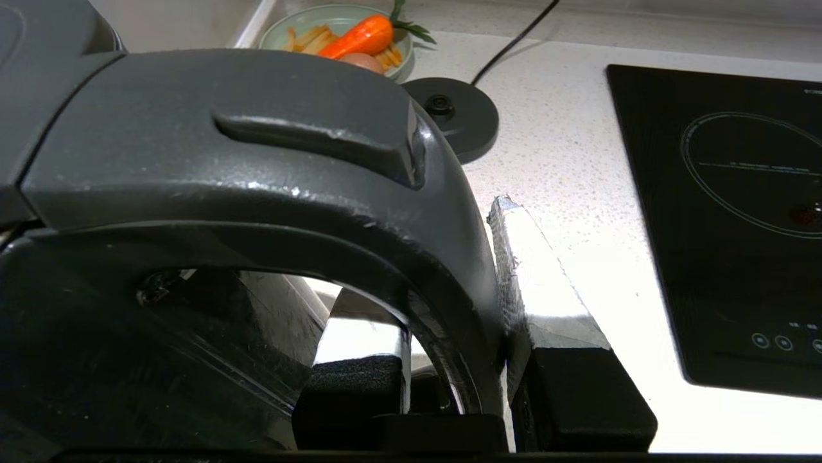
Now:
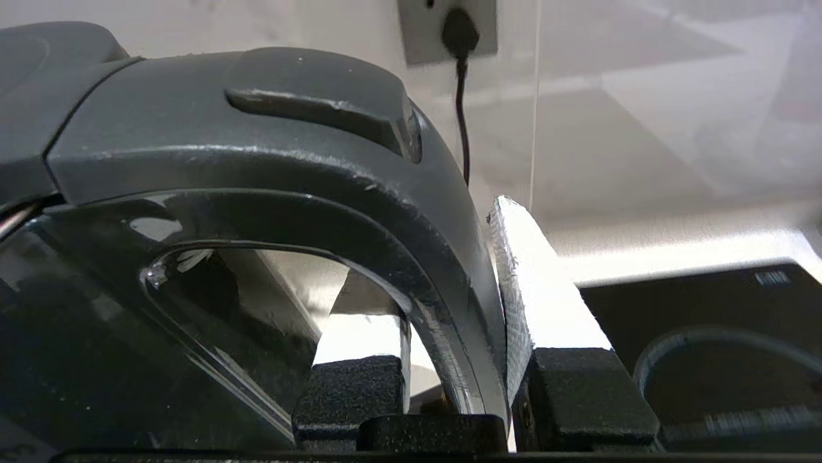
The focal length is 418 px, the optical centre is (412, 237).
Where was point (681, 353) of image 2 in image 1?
[715, 133]
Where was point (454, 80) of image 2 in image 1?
out of view
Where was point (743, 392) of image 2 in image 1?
[754, 162]
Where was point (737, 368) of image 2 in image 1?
[755, 148]
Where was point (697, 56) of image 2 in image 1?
out of view
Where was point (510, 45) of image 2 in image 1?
out of view
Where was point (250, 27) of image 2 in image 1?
out of view
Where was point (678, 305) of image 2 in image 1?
[723, 104]
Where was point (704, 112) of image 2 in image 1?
out of view
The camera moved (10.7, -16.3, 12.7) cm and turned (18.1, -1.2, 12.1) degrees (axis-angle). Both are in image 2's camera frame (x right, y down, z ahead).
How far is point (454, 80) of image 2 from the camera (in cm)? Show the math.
Match in image 1: out of view, so can't triangulate
Depth ≈ 38.3 cm
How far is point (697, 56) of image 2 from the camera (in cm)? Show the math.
Match in image 1: out of view, so can't triangulate
Depth ≈ 39.4 cm
